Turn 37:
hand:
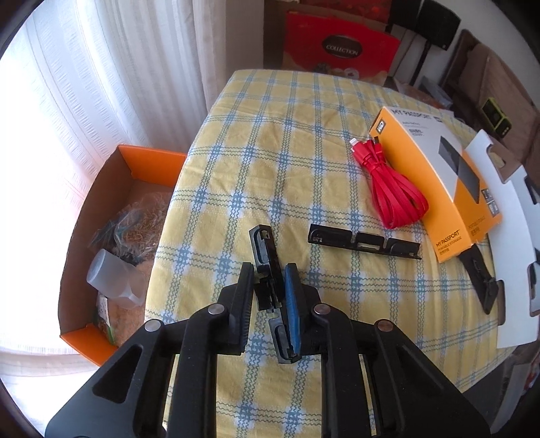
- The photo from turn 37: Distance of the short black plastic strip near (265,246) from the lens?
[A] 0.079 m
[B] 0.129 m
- [B]
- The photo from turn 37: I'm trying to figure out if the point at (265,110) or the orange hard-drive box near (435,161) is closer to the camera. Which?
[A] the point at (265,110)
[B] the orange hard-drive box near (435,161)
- [B]
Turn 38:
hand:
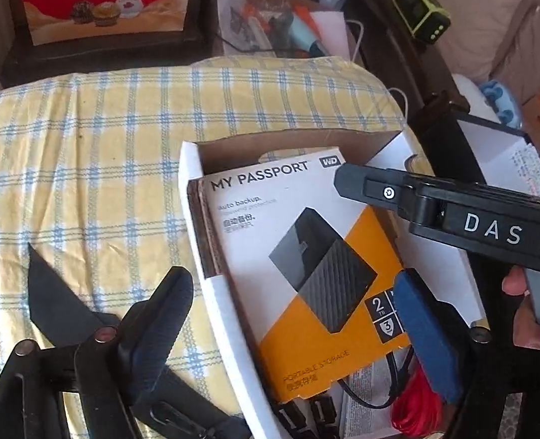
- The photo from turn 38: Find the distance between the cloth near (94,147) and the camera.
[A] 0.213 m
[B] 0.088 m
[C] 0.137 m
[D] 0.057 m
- [A]
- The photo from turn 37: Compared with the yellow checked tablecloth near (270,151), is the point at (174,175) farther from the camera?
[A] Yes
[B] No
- [A]
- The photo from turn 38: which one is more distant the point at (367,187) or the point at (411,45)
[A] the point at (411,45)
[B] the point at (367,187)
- [A]
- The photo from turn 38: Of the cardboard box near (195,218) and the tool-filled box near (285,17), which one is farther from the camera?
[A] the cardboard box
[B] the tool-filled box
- [B]
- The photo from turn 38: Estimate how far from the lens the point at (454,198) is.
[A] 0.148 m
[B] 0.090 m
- [B]
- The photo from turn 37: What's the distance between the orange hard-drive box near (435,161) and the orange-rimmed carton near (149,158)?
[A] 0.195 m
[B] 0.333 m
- [B]
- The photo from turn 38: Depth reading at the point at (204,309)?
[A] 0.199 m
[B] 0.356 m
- [A]
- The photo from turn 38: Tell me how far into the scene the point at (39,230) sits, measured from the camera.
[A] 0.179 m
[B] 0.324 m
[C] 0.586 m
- [A]
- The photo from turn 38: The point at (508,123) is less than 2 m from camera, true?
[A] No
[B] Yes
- [B]
